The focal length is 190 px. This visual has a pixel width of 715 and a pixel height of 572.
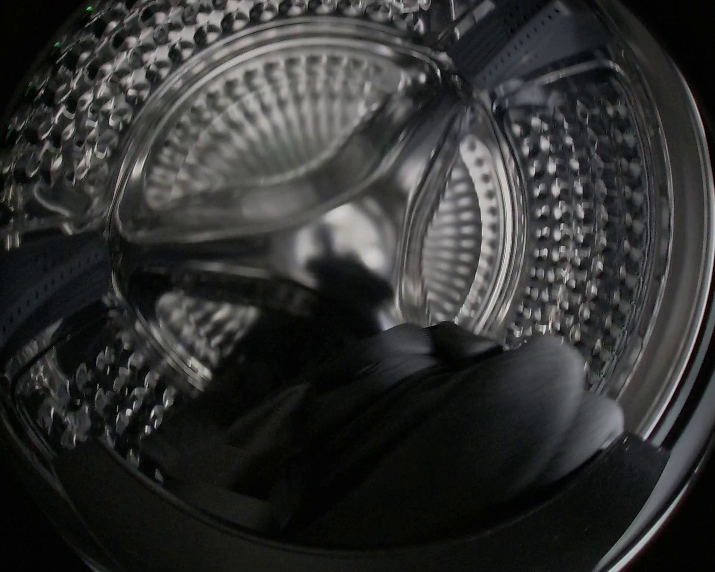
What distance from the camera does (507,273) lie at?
0.246 metres

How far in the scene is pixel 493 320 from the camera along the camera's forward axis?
257 millimetres

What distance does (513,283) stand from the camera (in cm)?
24.0

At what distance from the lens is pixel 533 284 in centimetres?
20.9

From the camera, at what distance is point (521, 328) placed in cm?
22.1
